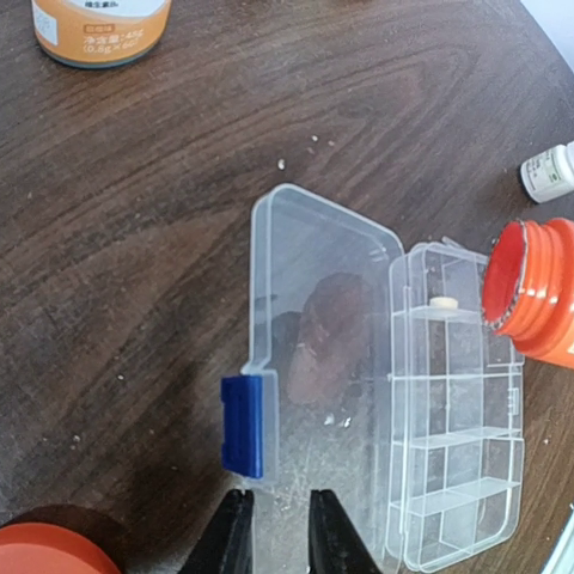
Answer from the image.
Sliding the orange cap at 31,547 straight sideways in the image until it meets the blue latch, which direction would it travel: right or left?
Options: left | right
right
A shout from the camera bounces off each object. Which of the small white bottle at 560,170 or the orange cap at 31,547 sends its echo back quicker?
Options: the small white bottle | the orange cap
the orange cap
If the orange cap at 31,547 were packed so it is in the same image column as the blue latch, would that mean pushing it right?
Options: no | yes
yes
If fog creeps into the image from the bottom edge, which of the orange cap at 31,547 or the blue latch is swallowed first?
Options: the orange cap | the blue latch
the orange cap
